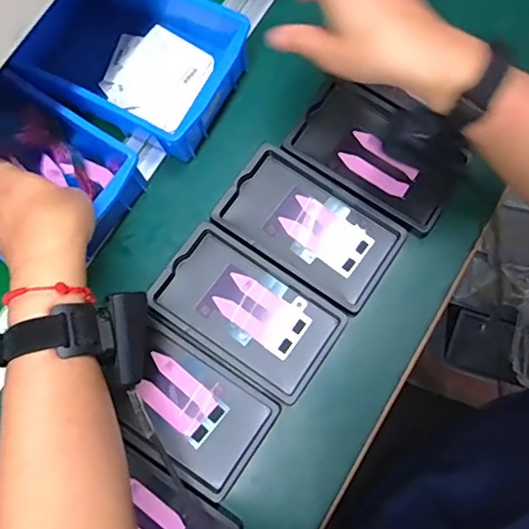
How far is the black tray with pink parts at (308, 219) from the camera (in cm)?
48.2
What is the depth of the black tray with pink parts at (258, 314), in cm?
46.7
